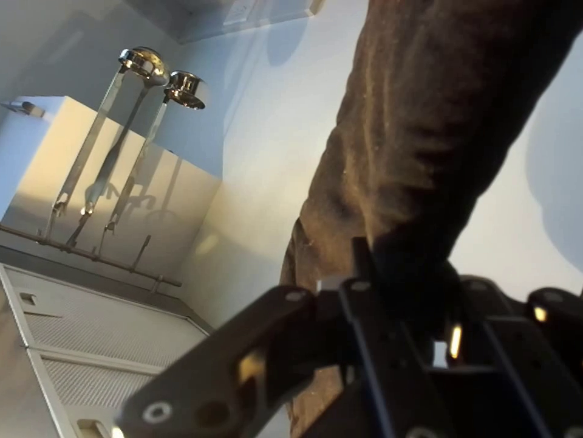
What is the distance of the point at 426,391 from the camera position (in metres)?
0.077

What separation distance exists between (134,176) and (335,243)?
0.684 metres

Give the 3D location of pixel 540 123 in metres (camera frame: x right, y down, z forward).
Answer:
(0.280, -0.108, 0.491)

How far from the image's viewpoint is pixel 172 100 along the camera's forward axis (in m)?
0.795

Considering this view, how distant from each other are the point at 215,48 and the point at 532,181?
39.44 inches

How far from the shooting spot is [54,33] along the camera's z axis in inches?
49.40

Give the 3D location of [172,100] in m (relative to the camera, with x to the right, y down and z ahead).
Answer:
(-0.209, -0.209, 0.795)

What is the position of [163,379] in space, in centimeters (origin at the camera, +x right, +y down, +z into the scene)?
(-2.6, 3.2, 9.0)

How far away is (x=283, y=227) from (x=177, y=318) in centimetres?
22.5

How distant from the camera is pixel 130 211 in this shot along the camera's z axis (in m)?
0.819

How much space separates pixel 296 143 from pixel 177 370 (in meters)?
0.739

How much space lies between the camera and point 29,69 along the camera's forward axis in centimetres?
123.1

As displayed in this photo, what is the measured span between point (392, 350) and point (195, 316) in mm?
739

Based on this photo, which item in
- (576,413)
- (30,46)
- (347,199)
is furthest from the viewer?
(30,46)

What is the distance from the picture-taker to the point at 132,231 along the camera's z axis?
0.822 m

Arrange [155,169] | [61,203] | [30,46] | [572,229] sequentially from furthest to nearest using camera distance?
[30,46]
[155,169]
[61,203]
[572,229]

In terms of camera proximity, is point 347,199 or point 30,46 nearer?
point 347,199

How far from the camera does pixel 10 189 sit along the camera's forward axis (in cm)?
76.7

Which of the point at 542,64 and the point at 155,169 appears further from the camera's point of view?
the point at 155,169

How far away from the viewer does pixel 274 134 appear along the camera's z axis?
2.868ft

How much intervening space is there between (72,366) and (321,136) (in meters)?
0.522

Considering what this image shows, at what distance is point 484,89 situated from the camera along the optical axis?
0.344 ft
